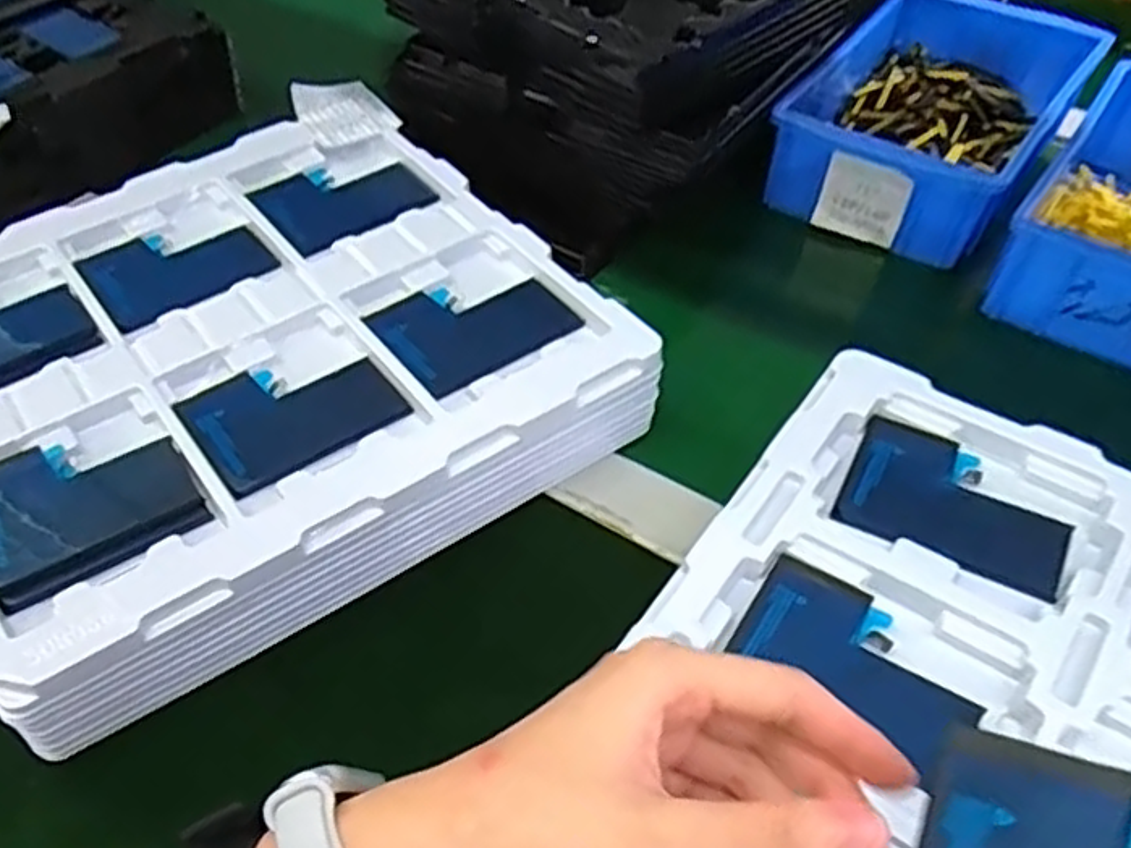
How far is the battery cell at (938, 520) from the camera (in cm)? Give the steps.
Opposite edges: (851, 466), (1068, 549)
Actual size ≈ 10.1 cm
Size in pixels = √((1068 − 851)² + (549 − 466)²) = 232 px
Focal length ≈ 920 px
Depth = focal length × actual size / size in pixels = 920 × 10.1 / 232 = 40.1 cm
